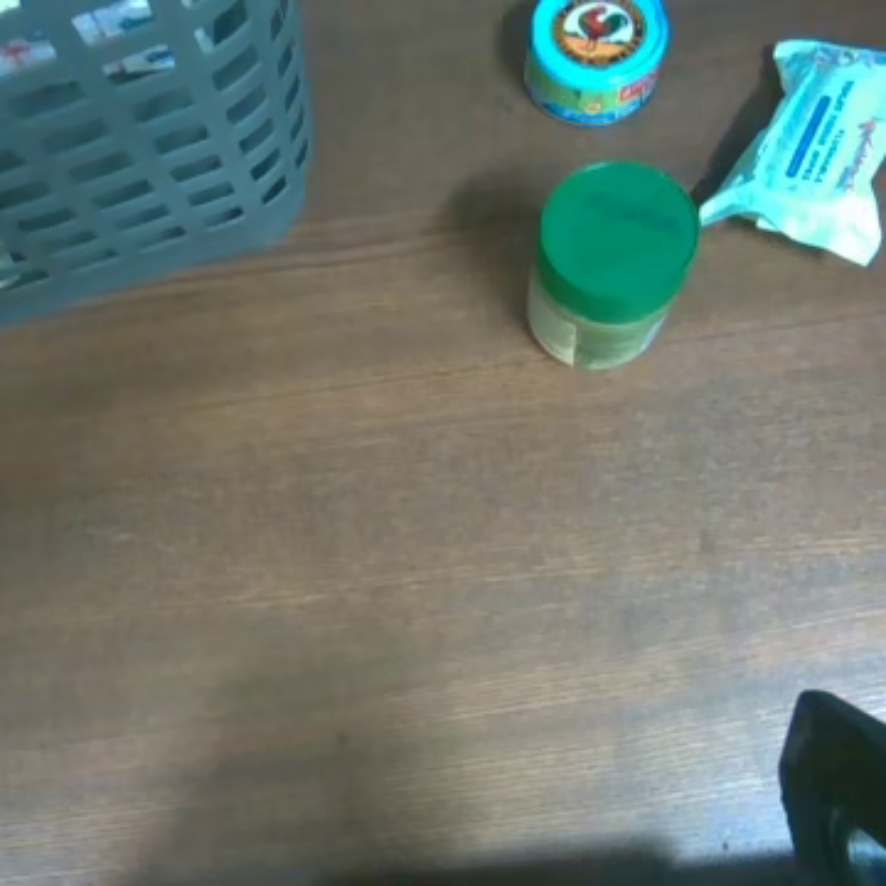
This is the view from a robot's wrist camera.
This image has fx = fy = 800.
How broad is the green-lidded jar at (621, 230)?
I'd say 6.1 cm.
